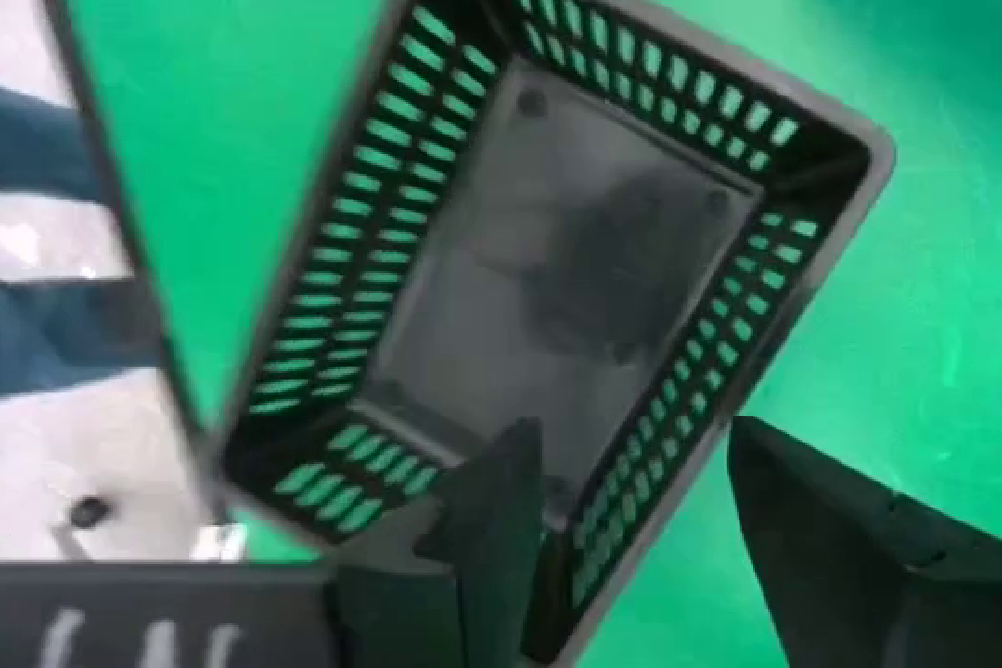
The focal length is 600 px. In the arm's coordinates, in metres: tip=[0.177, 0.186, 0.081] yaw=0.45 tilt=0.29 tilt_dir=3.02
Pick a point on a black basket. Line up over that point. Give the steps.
Black basket: at (594, 195)
Spot straight below the gripper: (676, 346)
Gap right in the image ≈ -0.027 m
Gap up in the image ≈ 0.046 m
Image right, in the arm's axes = (cos(yaw), sin(yaw)) = (cos(0.45), sin(0.45)) = (0.900, 0.435)
Image up, in the arm's axes = (-sin(yaw), cos(yaw)) = (-0.435, 0.900)
Move = gap right × image right + gap up × image up = -0.027 × (0.900, 0.435) + 0.046 × (-0.435, 0.900) = (-0.044, 0.030) m
New position = tip + move = (0.177, 0.186) + (-0.044, 0.030) = (0.133, 0.216) m
Length of the move = √((-0.044)² + 0.030²) = 0.053 m
Lined up before moving (within 0.02 m)? 0.053 ≥ 0.02, so no
